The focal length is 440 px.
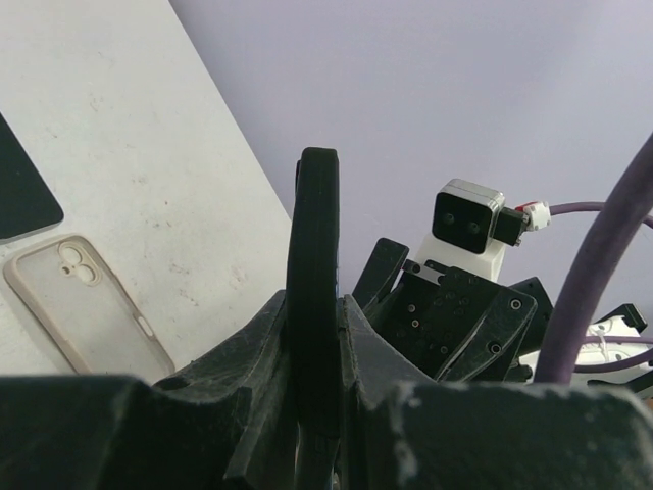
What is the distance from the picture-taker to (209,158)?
2.114 feet

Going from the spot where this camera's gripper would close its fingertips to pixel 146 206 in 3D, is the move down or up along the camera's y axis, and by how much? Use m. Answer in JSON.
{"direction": "up", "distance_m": 0.060}

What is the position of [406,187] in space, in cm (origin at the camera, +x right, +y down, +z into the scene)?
(14.7, -10.5, 80.7)

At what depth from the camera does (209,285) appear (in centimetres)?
50.9

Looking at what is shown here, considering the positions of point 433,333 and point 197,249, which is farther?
point 197,249

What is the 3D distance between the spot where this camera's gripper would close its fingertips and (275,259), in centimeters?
54.5

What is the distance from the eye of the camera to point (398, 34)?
75.0 centimetres

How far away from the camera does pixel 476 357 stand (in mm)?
249

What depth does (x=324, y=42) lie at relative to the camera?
77.9cm

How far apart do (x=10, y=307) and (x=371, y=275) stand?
24.7cm

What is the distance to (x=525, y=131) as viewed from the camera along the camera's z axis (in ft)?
2.440

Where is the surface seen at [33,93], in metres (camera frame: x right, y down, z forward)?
(-0.269, -0.139, 0.406)

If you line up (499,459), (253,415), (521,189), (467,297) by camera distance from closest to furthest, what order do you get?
(499,459), (253,415), (467,297), (521,189)

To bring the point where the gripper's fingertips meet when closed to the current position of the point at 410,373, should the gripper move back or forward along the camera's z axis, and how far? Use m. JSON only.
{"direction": "back", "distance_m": 0.069}

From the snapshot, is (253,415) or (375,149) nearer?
(253,415)

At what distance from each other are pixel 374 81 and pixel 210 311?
508mm

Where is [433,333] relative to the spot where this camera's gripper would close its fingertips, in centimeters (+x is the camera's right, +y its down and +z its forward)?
(7.2, 3.8, 13.4)

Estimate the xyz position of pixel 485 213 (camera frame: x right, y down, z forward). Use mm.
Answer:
(105, -20, 289)

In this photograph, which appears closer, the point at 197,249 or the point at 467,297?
the point at 467,297

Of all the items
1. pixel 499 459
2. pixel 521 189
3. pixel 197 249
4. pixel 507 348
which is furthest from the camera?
pixel 521 189

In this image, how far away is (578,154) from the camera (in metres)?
0.736

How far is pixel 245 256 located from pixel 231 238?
0.107ft

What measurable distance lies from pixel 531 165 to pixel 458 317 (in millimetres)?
573

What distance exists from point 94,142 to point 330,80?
0.462 meters

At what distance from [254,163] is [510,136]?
0.445 metres

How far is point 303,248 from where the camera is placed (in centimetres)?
10.6

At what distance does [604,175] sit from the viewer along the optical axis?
2.413 ft
